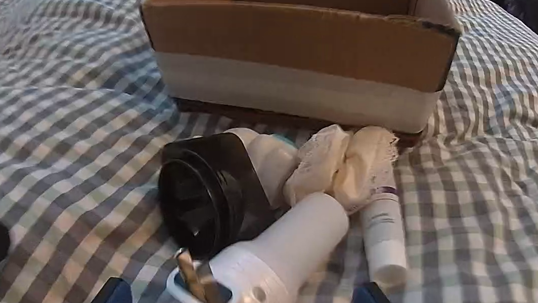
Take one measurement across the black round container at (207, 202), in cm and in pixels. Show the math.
True size ≈ 5.9 cm
Edges: (161, 214), (255, 171)
Size in the image = √((255 − 161)² + (214 − 171)²) = 103 px
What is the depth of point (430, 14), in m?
0.185
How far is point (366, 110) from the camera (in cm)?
20.5
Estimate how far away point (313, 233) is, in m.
0.149
